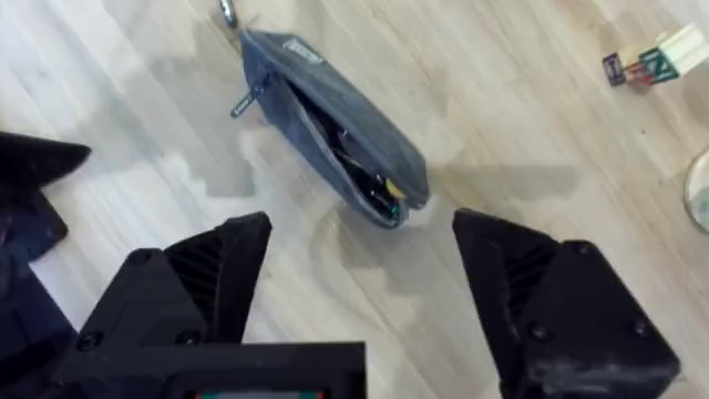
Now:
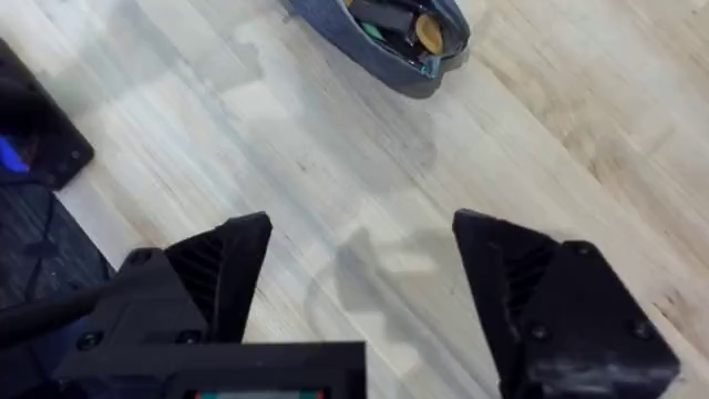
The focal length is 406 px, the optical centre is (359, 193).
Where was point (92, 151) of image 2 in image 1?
[65, 228]
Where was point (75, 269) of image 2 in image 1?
hidden
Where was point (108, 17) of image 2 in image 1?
[86, 96]
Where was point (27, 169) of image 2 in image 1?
[2, 238]
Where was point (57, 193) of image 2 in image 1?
[30, 263]
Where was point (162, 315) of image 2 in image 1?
on the gripper
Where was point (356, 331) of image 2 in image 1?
out of view
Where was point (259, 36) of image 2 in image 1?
[236, 140]
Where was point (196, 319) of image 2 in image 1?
on the gripper
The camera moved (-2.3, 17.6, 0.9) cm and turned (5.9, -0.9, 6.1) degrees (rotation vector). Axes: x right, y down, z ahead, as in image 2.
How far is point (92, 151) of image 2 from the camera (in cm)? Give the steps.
Match in image 1: (65, 228)
Lens distortion: small
With the camera's turn undone = (65, 228) rotated by (-5.9, 0.9, -6.1) degrees = (77, 301)
Disparity in y = 301 − 151 = 150 px
Pixels from centre = 301 − 193 = 108 px
Depth = (focal length × move down − pixels from centre × move ahead) / disparity = (406 × 17.6 − 108 × 0.9) / 150 = (7145.6 − 97.2) / 150 = 7048.4 / 150 = 47.0 cm
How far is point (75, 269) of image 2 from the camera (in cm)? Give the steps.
Match in image 1: hidden, so can't triangulate
Depth ≈ 141.2 cm
